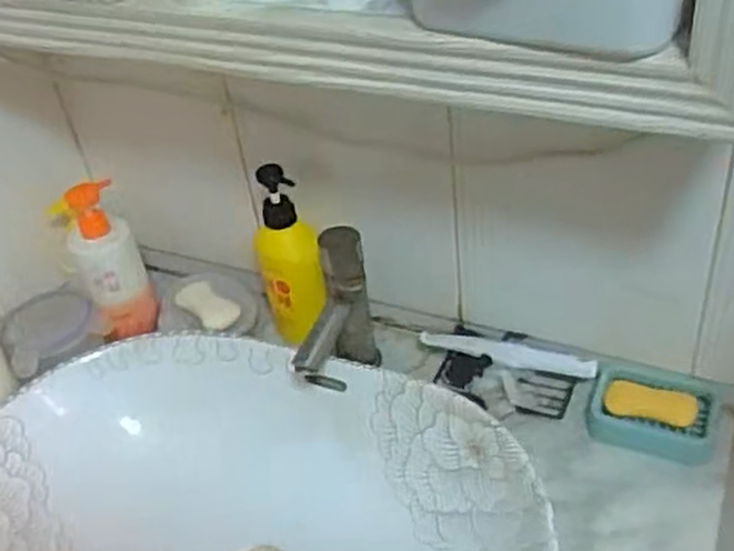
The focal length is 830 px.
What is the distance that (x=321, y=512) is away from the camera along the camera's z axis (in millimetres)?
870

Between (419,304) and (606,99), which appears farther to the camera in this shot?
(419,304)

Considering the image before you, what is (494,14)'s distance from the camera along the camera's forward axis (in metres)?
0.518

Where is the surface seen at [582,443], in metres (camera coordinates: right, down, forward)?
(0.217, 0.169, 0.827)

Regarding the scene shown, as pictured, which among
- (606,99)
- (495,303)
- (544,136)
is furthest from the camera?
(495,303)

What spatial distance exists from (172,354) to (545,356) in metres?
0.411

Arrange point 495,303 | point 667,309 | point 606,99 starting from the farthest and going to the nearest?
point 495,303, point 667,309, point 606,99

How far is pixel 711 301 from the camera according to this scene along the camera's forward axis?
0.786 meters

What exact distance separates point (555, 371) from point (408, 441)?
17.3 cm

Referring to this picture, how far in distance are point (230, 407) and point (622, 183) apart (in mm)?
479

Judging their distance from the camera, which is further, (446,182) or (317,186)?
(317,186)

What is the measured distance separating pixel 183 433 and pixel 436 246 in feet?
1.123

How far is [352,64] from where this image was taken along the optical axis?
1.945 ft

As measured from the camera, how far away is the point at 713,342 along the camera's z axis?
0.811 meters

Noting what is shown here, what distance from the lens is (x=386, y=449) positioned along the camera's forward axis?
862 mm

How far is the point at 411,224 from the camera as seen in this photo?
0.887 metres

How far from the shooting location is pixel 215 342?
94.0 centimetres

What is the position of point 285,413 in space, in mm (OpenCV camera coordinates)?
(-88, 150, 910)

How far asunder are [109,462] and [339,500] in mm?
248

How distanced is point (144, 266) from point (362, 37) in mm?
516

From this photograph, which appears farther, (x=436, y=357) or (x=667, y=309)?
(x=436, y=357)

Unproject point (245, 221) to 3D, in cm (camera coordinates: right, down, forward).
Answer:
(-14.0, -6.3, 97.3)

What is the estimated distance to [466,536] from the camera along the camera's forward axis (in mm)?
794
